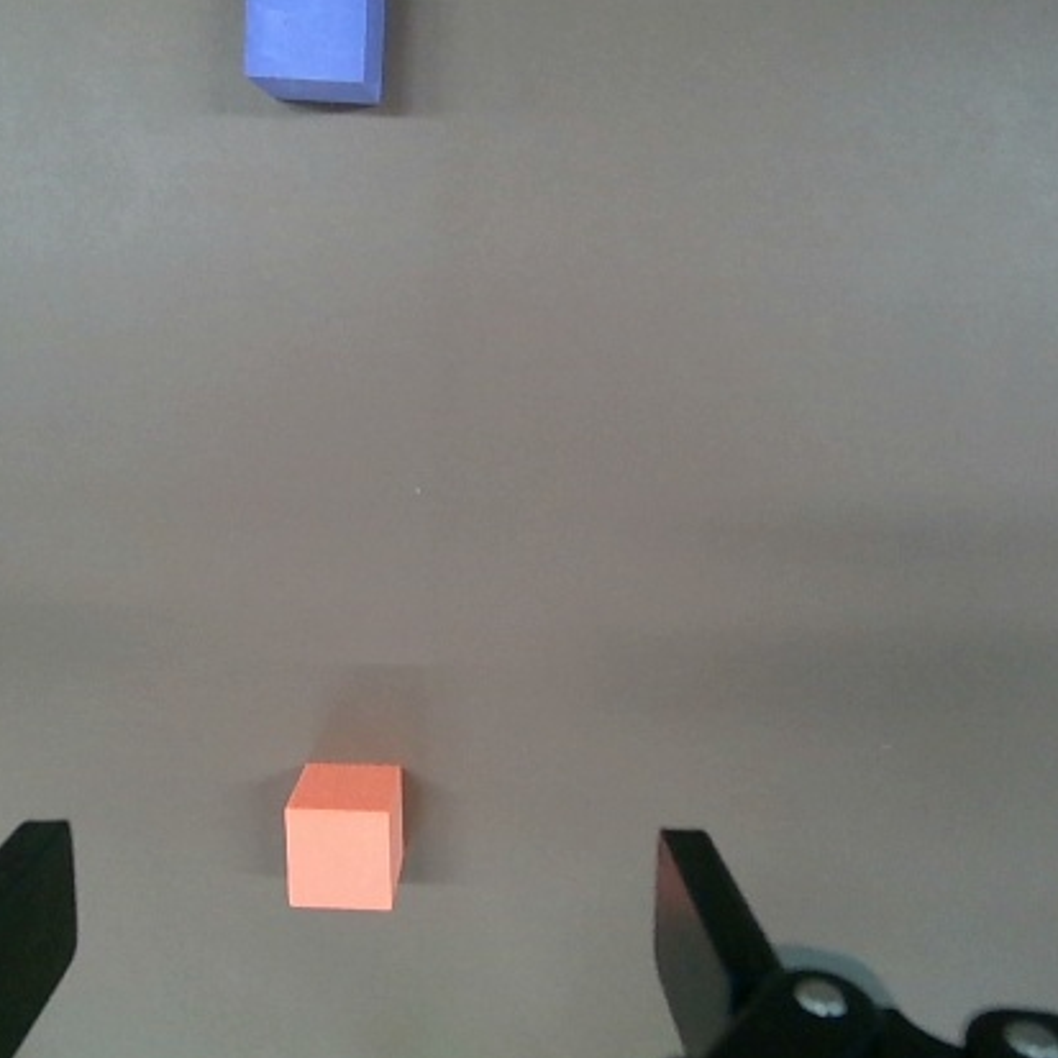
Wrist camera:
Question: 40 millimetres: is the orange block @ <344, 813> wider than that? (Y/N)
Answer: Y

